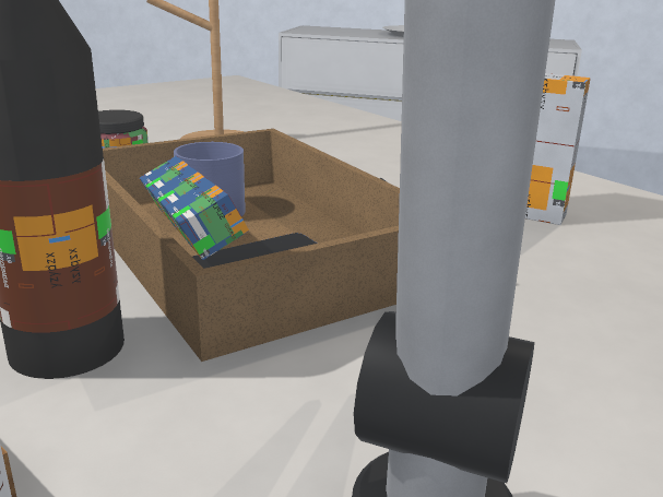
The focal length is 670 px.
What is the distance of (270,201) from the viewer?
0.86m

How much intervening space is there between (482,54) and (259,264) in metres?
0.33

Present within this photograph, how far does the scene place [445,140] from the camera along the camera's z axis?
0.23m

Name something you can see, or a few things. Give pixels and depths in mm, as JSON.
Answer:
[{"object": "box", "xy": [194, 206], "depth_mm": 570}]

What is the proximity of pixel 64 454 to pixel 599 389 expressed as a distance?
38.2 cm

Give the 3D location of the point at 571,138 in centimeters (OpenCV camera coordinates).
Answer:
(27.9, -12.8, 77.2)

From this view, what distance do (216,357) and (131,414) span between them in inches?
3.42

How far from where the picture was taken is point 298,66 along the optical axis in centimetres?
201.5

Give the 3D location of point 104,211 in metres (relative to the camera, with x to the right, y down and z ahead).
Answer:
(-0.166, -0.027, 0.489)

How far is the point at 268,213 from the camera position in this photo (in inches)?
32.21

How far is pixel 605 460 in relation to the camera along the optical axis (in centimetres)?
43.4

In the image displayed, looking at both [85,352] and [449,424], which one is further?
[85,352]

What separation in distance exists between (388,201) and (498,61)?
0.48 metres

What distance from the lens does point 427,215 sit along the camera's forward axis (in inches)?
10.04

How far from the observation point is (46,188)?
0.45 metres

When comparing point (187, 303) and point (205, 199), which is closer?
point (187, 303)

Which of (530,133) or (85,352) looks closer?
(530,133)

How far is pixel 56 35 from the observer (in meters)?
0.42
